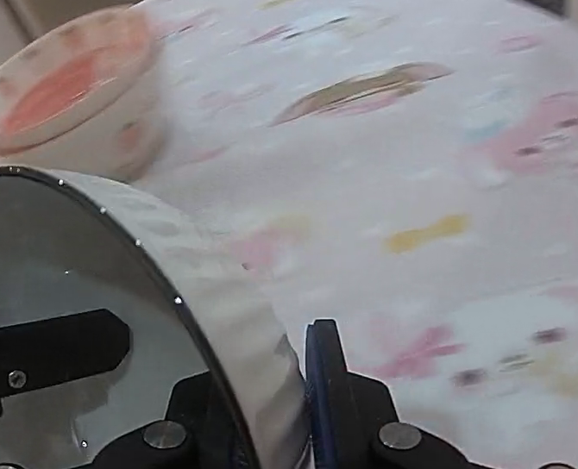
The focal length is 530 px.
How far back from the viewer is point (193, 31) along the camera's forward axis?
0.39 metres

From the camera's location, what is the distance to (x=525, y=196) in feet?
0.72

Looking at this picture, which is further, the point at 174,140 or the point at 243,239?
the point at 174,140

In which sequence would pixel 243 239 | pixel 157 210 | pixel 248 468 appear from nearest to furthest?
pixel 248 468, pixel 157 210, pixel 243 239

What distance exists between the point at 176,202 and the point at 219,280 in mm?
181

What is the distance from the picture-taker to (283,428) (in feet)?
0.30

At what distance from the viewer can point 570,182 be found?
0.22 meters

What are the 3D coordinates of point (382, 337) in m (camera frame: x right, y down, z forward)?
(0.036, 0.039, 0.198)

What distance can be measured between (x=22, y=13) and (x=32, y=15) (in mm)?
292

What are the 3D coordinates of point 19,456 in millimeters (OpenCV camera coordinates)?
(-84, 72, 143)

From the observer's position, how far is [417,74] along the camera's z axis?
28.9 centimetres

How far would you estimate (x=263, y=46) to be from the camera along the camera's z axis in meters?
0.35

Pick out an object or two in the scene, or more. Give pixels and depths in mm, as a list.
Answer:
- white bowl (47, 259): 145 mm

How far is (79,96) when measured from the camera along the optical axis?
0.32 m

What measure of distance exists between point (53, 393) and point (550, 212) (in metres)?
0.21

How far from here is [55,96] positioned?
1.021ft

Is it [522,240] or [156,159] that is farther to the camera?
[156,159]

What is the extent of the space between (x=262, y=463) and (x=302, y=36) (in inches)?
12.44
